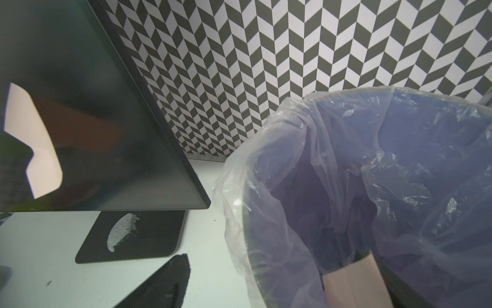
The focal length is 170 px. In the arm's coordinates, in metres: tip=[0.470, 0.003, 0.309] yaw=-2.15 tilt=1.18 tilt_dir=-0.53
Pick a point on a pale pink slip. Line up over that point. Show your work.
Pale pink slip: at (356, 282)
Going straight down, the gripper lands at: (268, 268)
Offset right in the picture ≈ 0.037 m
Offset up in the picture ≈ -0.013 m
Picture right, in the arm's axes = (cos(yaw), sin(yaw)) = (cos(-2.15), sin(-2.15)) = (-0.547, -0.837)
Picture up, in the arm's axes = (-sin(yaw), cos(yaw)) = (0.837, -0.547)
Move = offset right * picture right + offset up * picture up = 0.037 * (-0.547, -0.837) + (-0.013) * (0.837, -0.547) = (-0.031, -0.024) m
New position = tip + move = (0.470, 0.003) + (-0.031, -0.024) = (0.439, -0.021) m
Distance to move = sqrt((-0.031)^2 + (-0.024)^2) = 0.039 m
Lined up before the move (within 0.02 m)? 0.039 >= 0.02, so no
